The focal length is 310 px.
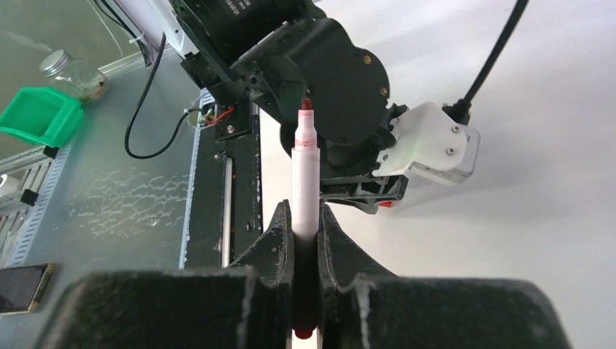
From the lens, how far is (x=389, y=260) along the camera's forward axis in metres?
0.364

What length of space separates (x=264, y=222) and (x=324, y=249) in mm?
361

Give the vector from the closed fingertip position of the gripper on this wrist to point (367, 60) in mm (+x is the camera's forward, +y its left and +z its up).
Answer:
(28, -34, 81)

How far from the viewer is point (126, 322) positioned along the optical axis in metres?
0.031

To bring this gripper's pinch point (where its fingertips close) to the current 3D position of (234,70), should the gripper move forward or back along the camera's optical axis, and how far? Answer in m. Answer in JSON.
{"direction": "forward", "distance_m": 0.066}

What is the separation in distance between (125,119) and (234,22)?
607 mm

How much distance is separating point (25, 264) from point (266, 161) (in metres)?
0.470

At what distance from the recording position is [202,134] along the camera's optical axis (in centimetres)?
58.2

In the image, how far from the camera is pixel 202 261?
43.7 centimetres

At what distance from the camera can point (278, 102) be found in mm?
214

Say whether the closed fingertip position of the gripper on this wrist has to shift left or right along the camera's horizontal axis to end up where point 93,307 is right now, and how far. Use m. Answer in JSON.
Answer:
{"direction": "left", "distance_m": 0.021}

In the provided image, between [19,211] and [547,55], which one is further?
[19,211]

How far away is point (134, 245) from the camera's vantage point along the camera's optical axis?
0.492 meters

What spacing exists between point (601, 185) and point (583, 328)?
0.508ft

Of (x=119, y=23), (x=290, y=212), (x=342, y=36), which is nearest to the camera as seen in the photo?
(x=290, y=212)

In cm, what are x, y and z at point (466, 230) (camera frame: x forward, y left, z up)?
(35.5, -17.8, -6.3)

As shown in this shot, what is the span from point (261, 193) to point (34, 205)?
0.512 m

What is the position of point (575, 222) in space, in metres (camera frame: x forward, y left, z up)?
(0.326, -0.279, -0.050)

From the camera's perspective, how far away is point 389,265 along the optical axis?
0.362 meters

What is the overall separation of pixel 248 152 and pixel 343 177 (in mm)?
281

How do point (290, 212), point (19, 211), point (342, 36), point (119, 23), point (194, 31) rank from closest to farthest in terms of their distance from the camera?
point (290, 212)
point (342, 36)
point (194, 31)
point (19, 211)
point (119, 23)

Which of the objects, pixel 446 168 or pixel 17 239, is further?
pixel 17 239

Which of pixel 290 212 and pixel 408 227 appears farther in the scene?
pixel 408 227

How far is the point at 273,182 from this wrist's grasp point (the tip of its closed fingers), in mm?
330

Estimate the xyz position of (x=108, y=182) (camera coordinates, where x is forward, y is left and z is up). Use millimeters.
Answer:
(592, 385, -16)

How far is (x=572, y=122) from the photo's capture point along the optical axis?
381mm

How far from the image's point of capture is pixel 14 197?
63.4 centimetres
